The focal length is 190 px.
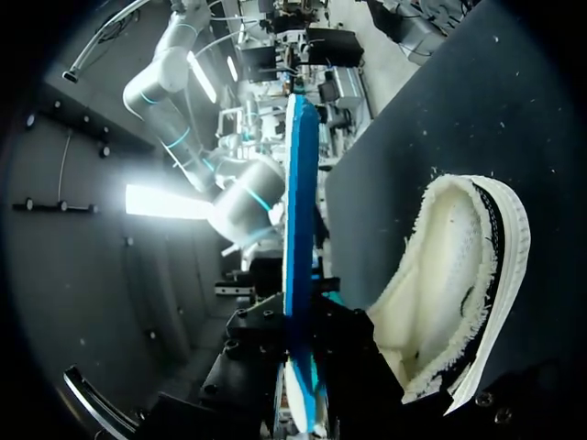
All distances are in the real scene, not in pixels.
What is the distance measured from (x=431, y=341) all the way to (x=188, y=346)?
4.108m

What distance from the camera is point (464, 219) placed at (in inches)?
4.05

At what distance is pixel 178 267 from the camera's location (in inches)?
116.51

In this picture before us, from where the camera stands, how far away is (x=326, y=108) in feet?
6.553

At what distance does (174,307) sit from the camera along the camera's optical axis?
104.18 inches

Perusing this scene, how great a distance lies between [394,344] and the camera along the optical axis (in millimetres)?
126

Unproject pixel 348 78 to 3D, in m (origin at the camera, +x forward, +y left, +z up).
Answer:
(1.444, -0.483, 1.425)

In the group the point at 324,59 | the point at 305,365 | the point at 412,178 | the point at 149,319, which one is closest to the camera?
the point at 305,365

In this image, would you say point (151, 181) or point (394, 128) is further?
point (151, 181)

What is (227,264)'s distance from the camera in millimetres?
4657

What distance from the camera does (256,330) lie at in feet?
0.227

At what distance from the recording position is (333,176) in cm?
55.3

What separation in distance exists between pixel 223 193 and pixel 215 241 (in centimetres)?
436.7

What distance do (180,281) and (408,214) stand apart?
12.235ft

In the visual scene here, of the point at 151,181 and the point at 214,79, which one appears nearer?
the point at 151,181

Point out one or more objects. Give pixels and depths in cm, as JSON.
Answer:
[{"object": "shoe", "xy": [449, 276], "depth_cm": 12.1}, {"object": "insole", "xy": [300, 203], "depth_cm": 6.7}]

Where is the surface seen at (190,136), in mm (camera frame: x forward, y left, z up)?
(480, 329, 271)

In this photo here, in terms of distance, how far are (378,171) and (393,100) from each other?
0.112 meters
